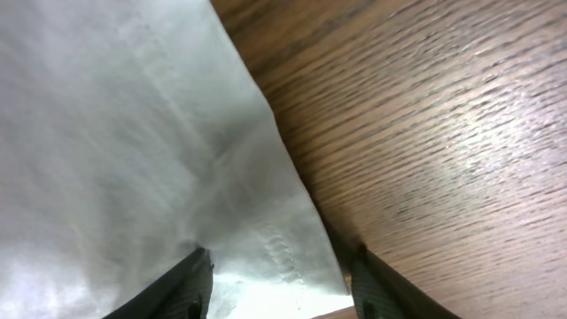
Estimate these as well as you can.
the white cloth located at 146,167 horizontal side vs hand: left
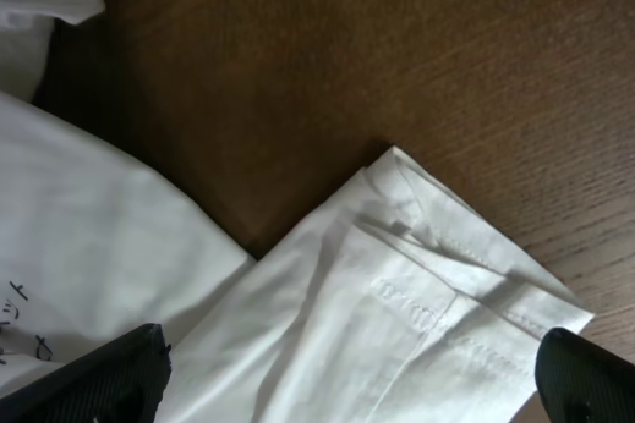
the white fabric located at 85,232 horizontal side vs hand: left
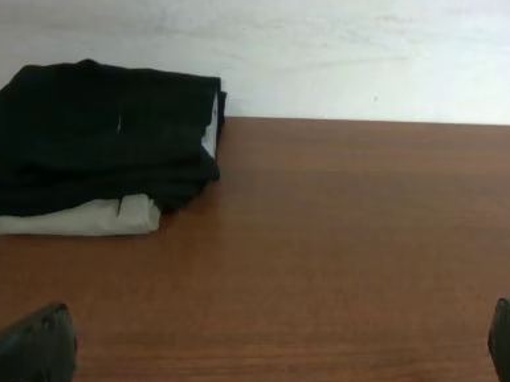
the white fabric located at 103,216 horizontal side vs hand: left
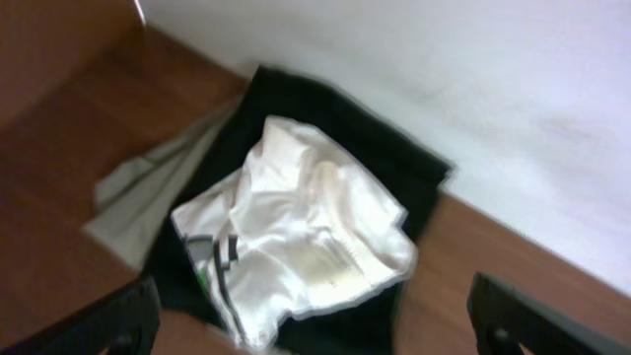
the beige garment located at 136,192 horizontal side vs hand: left
